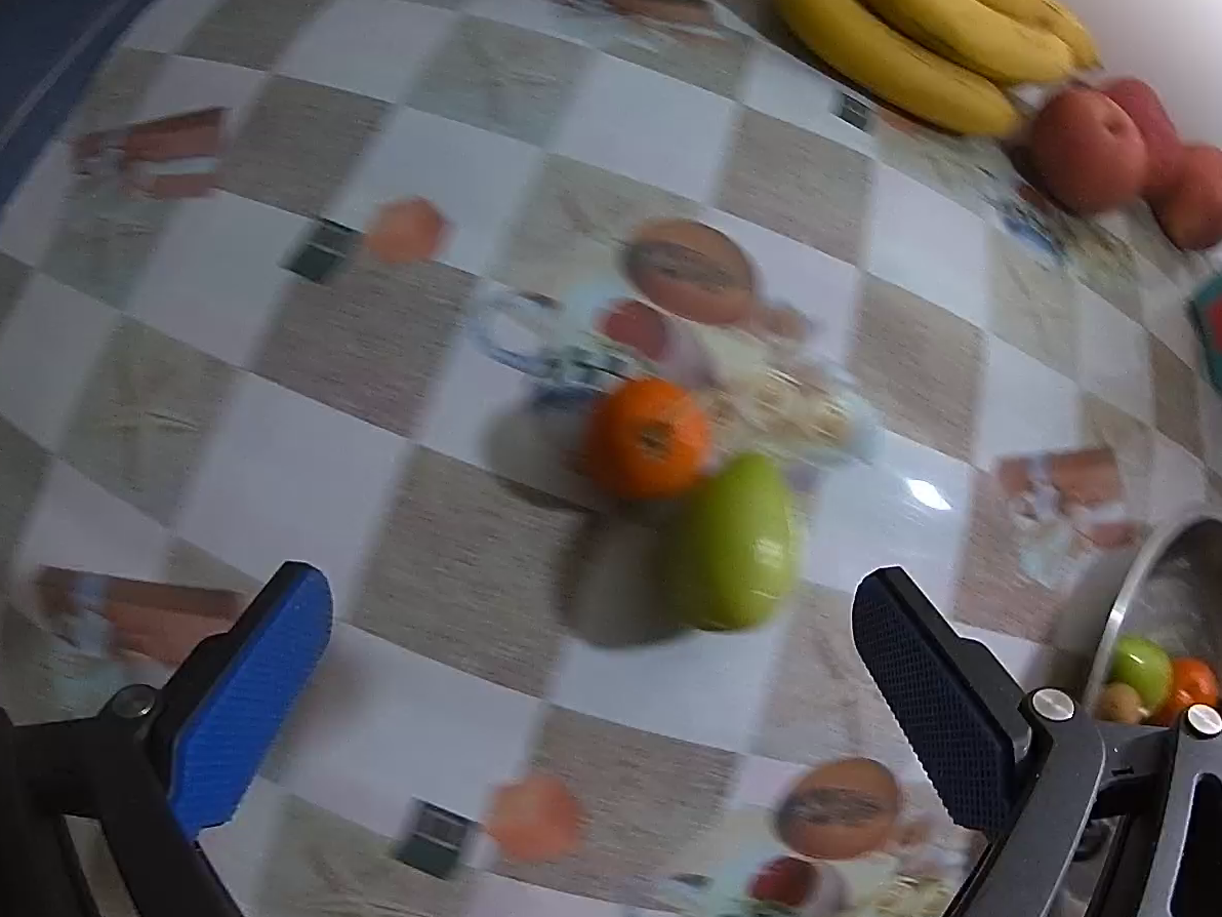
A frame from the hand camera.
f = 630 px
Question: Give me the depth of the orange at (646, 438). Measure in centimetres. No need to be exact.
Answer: 17 cm

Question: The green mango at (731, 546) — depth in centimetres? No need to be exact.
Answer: 16 cm

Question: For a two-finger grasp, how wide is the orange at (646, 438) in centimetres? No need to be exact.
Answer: 4 cm

